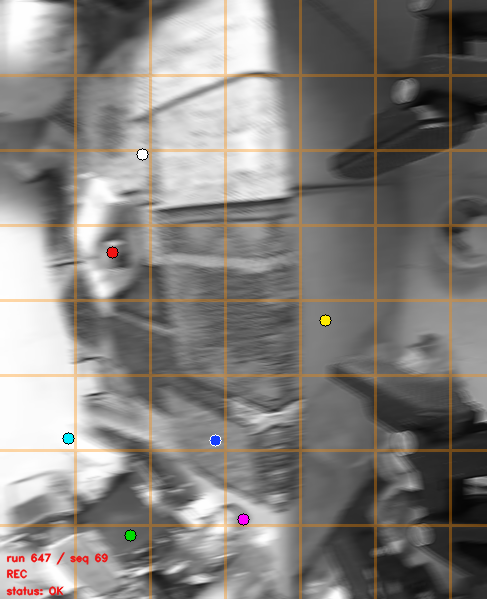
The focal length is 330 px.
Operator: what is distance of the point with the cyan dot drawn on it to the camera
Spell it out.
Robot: twenty-four inches
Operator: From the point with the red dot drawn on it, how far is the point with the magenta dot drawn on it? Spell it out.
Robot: twenty inches
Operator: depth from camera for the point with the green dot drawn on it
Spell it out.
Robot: twenty-one inches
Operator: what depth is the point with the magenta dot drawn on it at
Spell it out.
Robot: twenty inches
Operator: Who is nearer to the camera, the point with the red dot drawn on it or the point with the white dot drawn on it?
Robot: the point with the white dot drawn on it
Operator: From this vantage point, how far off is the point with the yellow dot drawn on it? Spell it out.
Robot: nineteen inches
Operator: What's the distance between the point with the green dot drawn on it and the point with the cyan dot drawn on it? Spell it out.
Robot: ten inches
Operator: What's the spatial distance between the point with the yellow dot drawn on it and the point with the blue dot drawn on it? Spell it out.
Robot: ten inches
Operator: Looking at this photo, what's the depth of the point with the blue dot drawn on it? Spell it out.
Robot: eighteen inches
